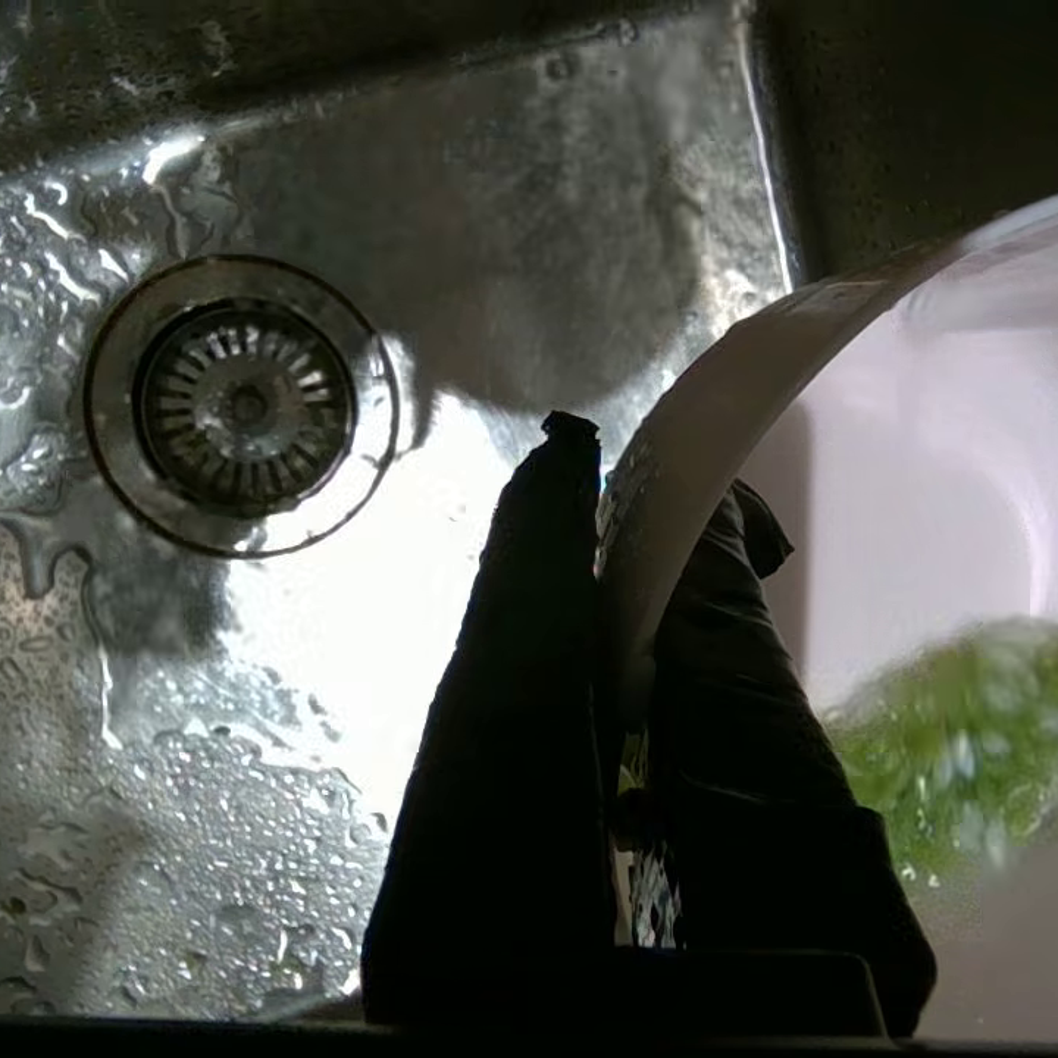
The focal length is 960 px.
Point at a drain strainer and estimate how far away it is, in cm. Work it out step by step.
Position in the image: (241, 379)
Endpoints: (130, 296), (350, 516)
Apparent size = √((350 - 130)² + (516 - 296)²) = 311 px
True size ≈ 11.7 cm
Distance = focal length · true size / apparent size = 960 · 11.7 / 311 = 36.1 cm
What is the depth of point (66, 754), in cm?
39.0
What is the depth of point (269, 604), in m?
0.395
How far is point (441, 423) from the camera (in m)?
0.392
